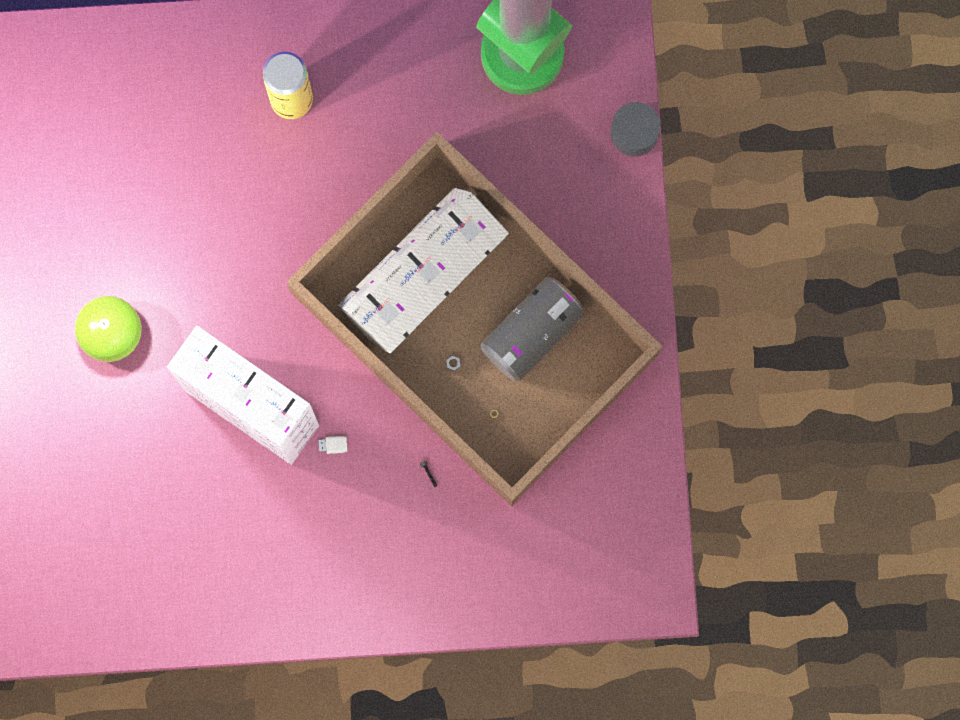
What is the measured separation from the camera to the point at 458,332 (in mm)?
3380

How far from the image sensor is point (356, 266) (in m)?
3.392

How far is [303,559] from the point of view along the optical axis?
10.959ft

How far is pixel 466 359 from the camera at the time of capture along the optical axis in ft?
11.073

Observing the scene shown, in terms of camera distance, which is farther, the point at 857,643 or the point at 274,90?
the point at 857,643

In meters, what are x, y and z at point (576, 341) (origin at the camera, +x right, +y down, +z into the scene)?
(0.119, -0.023, 3.379)

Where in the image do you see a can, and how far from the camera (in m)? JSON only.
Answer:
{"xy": [288, 85], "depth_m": 3.292}

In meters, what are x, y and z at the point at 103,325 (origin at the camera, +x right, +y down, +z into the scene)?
(-0.454, -0.042, 3.308)

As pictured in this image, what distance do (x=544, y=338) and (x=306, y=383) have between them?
0.988 feet

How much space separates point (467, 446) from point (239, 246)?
0.390 meters

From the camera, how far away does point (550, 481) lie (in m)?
3.356

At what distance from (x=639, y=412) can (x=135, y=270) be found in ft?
2.120

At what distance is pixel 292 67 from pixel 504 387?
46.8 cm

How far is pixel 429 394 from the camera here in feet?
11.051

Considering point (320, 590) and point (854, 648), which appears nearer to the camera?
point (320, 590)

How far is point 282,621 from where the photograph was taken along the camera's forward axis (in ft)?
10.922

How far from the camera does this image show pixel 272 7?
3.445 metres
